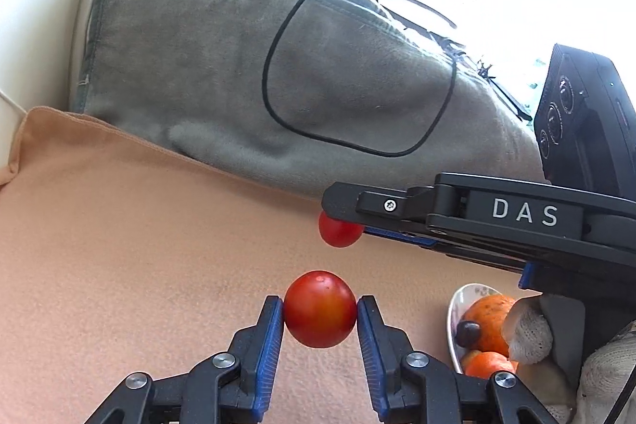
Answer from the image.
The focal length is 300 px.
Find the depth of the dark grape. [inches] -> Its depth is about 8.8in.
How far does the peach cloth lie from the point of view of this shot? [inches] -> Around 6.2in.
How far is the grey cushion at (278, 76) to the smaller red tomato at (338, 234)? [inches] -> They're about 5.6in apart.
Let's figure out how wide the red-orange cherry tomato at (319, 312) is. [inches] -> Close to 1.1in.
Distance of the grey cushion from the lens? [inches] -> That's 8.3in.
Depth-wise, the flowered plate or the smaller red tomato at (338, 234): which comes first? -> The smaller red tomato is in front.
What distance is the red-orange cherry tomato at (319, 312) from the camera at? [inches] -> It's about 4.2in away.
